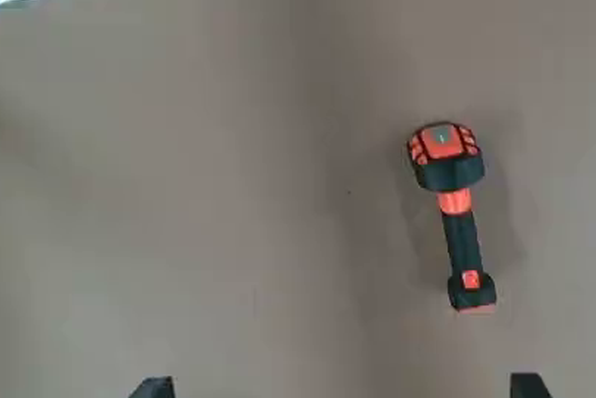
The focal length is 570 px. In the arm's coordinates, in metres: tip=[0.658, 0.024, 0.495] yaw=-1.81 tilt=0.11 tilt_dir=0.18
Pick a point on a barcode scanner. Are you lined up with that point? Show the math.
Barcode scanner: at (464, 237)
Spot straight below the gripper: (393, 222)
Gap right in the picture ≈ 0.072 m
Gap up in the picture ≈ -0.009 m
Picture right, in the arm's axes = (cos(yaw), sin(yaw)) = (cos(-1.81), sin(-1.81)) = (-0.237, -0.972)
Picture up, in the arm's axes = (-sin(yaw), cos(yaw)) = (0.972, -0.237)
Move = gap right × picture right + gap up × picture up = 0.072 × (-0.237, -0.972) + (-0.009) × (0.972, -0.237) = (-0.026, -0.068) m
Target = tip + move = (0.658, 0.024) + (-0.026, -0.068) = (0.632, -0.044) m
Length of the move = √((-0.026)² + (-0.068)²) = 0.073 m
Lined up (within 0.02 m)? 0.073 ≥ 0.02, so no
